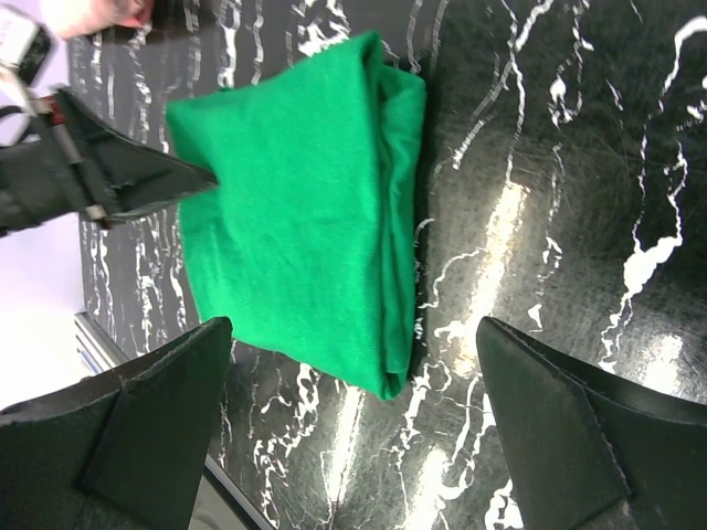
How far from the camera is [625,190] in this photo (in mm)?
180

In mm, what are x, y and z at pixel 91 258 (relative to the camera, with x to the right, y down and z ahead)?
(-411, -17, 660)

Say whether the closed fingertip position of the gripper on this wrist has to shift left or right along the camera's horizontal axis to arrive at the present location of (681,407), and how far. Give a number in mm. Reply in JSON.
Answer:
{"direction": "right", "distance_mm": 56}

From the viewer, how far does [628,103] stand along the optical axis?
0.17 meters

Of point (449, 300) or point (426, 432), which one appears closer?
point (449, 300)

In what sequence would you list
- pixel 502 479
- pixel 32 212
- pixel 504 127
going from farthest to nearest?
pixel 32 212
pixel 502 479
pixel 504 127

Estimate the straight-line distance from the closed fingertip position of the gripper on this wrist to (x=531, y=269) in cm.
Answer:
11.0

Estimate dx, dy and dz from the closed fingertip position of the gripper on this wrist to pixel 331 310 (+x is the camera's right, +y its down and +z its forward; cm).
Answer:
(-1.4, 0.6, 11.4)

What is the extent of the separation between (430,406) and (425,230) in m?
0.11

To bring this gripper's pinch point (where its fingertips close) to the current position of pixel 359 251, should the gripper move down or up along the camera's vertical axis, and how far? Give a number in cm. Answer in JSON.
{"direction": "up", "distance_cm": 3.0}

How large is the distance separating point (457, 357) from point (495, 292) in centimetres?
4.7

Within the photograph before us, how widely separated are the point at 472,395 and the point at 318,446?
161mm

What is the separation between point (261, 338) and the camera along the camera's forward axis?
0.32m

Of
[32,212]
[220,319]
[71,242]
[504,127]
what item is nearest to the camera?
[220,319]

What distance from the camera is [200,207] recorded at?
0.36m

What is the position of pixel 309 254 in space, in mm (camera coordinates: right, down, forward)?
(-30, -10, 275)

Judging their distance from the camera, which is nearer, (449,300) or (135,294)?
(449,300)

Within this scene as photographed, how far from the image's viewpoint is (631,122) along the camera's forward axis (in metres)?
0.17

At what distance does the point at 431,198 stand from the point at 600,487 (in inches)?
7.31

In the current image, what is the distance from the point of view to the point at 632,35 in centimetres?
17.0

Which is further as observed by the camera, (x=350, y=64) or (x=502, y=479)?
(x=502, y=479)

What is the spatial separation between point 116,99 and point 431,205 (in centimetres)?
44.5

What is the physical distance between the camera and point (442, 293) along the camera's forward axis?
9.80 inches

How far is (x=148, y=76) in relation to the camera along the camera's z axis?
441 mm

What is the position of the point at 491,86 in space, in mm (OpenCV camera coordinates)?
(65, -90, 210)

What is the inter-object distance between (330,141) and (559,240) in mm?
132

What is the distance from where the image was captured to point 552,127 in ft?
0.64
